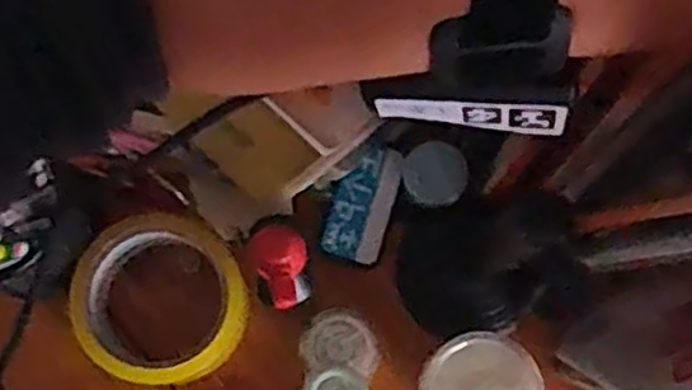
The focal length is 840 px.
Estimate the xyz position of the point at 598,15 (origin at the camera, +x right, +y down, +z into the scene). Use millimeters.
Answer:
(65, -46, 218)

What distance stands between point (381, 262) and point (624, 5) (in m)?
0.327

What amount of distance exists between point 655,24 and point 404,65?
6.8 centimetres

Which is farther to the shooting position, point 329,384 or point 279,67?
point 329,384

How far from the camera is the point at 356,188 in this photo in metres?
0.540

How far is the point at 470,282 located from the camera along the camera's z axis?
1.683ft

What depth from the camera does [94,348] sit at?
19.14 inches

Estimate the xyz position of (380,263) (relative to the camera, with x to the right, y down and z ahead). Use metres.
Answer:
(0.022, 0.043, 0.529)

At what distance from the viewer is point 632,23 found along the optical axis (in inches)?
8.82

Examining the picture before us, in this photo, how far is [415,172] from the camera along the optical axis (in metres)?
0.530

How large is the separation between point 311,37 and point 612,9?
78 millimetres

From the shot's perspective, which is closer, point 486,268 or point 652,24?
point 652,24

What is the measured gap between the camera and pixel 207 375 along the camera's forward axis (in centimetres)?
51.3

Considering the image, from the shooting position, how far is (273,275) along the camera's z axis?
0.422 metres

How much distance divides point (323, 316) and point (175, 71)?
31.4 centimetres

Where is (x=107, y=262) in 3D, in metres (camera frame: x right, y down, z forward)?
(-0.141, 0.040, 0.497)

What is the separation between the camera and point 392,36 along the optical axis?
230mm

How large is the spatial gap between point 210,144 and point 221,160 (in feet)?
0.039

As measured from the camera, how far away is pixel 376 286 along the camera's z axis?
1.725 feet

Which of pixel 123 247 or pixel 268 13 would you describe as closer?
pixel 268 13
